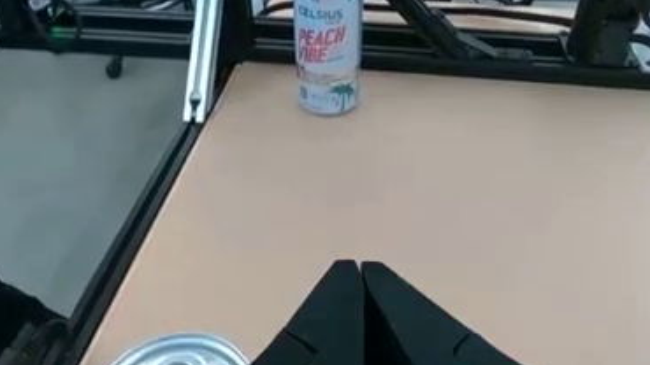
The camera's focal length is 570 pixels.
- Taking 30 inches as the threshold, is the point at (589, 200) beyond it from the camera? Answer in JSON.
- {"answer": false}
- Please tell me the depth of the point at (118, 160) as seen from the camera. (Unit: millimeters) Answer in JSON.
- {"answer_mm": 1773}
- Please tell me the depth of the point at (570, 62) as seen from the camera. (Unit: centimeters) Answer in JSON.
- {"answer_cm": 56.2}
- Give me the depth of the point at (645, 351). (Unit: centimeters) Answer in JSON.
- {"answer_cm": 33.5}
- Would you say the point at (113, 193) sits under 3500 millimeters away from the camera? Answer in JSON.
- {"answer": true}
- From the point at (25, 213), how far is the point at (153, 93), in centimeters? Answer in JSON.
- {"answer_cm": 67.4}
